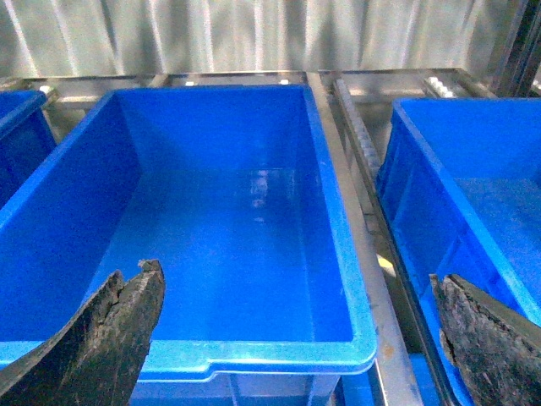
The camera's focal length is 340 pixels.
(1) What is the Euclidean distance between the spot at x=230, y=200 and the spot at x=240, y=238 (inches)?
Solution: around 4.2 in
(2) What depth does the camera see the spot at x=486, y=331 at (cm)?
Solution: around 8.1 cm
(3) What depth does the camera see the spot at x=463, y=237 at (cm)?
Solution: around 35.5 cm
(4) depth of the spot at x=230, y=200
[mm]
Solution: around 649 mm
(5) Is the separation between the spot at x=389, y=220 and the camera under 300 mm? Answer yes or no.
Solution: no
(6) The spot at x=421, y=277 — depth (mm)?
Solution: around 460 mm
